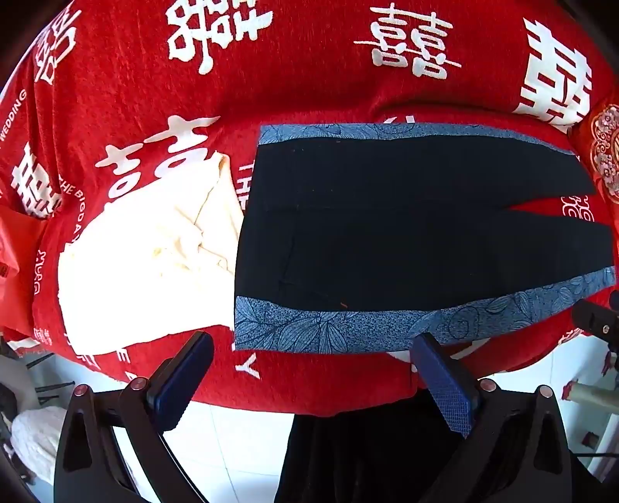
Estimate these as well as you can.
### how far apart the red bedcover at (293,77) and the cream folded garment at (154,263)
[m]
0.406

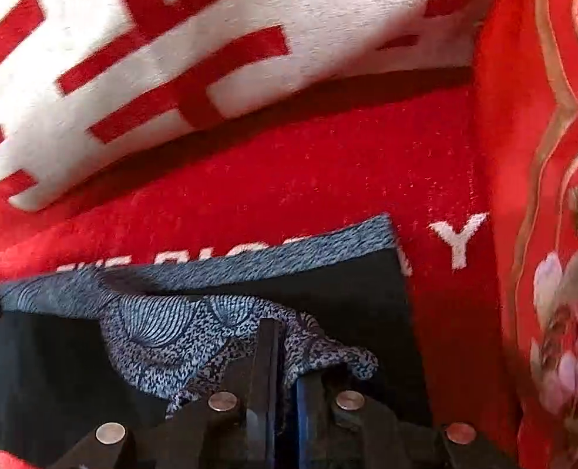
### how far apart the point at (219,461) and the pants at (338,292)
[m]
0.079

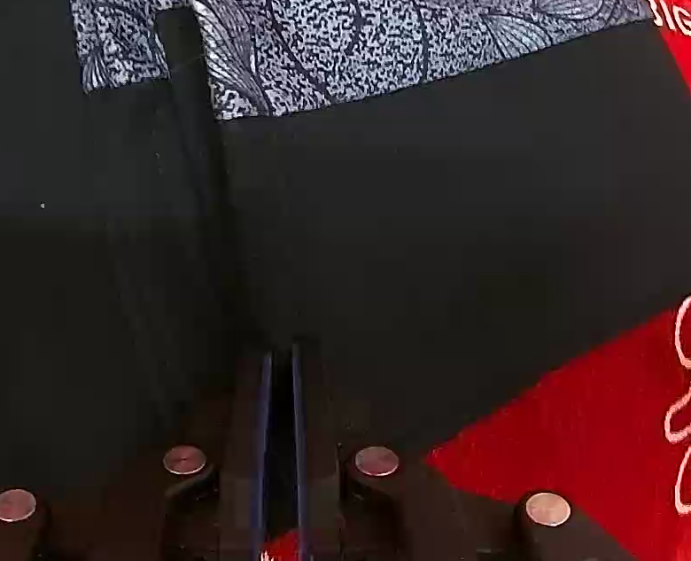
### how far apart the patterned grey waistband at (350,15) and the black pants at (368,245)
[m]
0.066

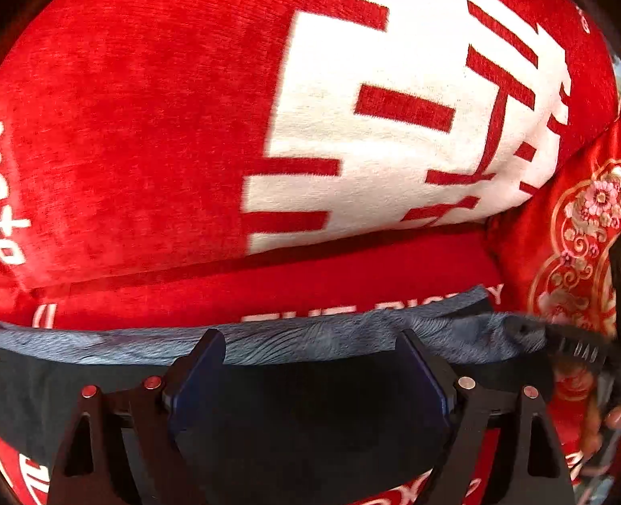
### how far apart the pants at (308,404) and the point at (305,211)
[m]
0.141

